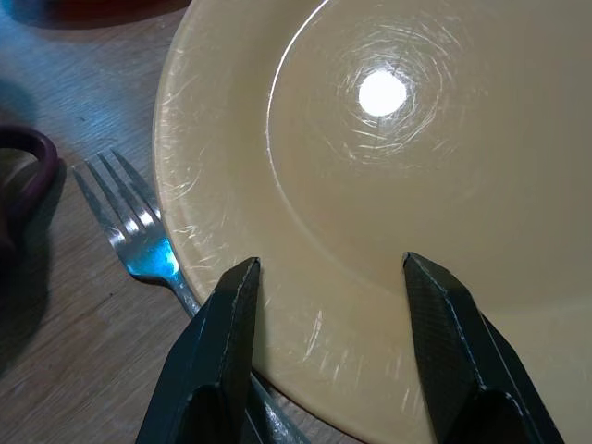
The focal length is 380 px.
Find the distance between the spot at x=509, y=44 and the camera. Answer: about 127 mm
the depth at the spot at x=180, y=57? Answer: about 129 mm
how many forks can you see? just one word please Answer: one
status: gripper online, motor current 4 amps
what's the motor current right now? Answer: the motor current is 4 amps.
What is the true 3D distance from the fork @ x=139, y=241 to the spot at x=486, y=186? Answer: about 117 mm
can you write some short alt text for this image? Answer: close-up of a shiny tan plate and a silver fork on a wooden table, with dark gripper fingers in front.
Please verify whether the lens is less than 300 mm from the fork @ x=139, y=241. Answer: yes
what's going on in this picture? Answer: a gripper with two dark fingers is held over a scratched yellowish plate, with a metal fork beside it on a wooden surface.
